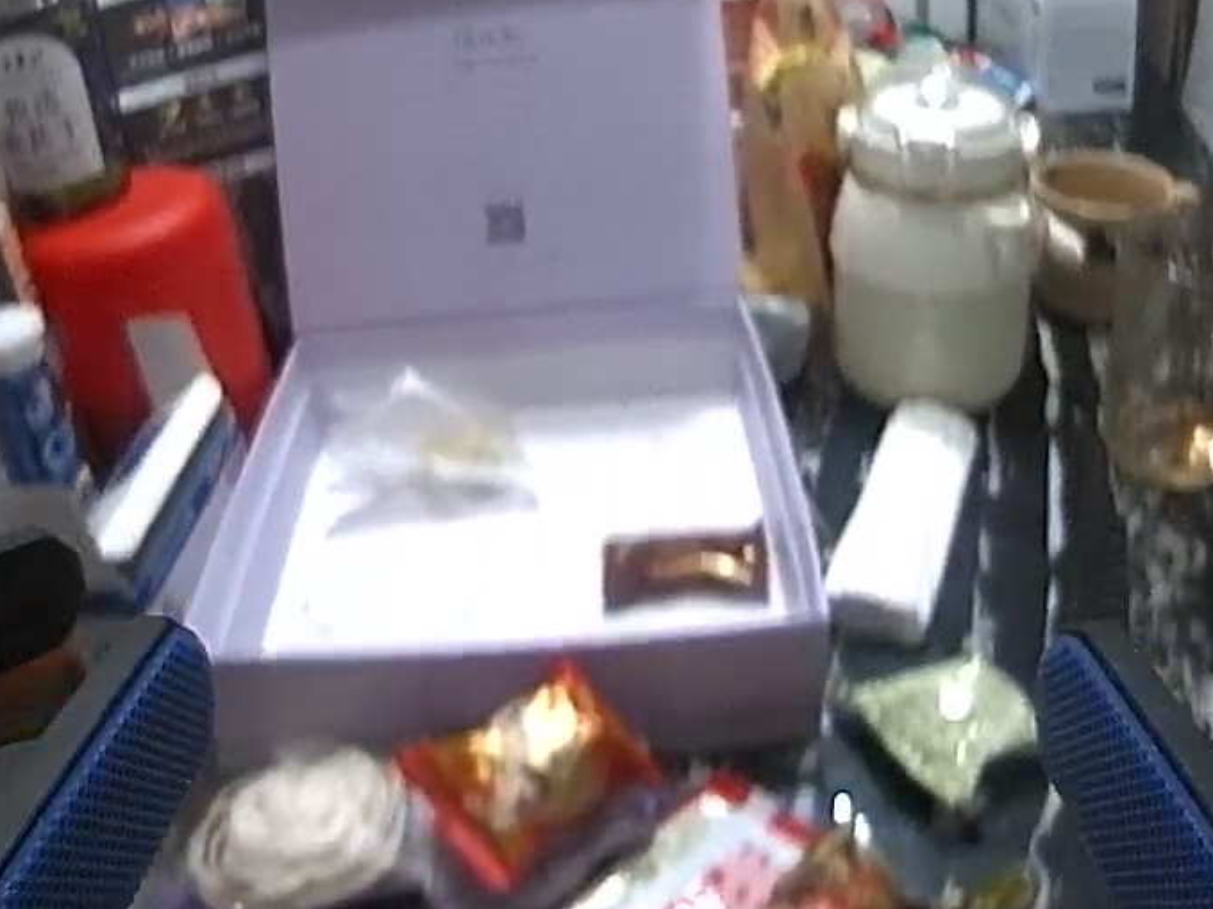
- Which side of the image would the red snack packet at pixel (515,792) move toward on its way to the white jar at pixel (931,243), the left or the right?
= right
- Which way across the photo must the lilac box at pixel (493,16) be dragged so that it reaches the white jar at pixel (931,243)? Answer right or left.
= right
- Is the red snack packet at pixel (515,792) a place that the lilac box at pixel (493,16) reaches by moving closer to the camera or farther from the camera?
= closer
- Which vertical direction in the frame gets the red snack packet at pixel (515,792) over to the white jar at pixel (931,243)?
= up
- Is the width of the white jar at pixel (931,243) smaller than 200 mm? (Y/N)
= Y
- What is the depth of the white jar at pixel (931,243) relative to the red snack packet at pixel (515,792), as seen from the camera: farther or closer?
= farther
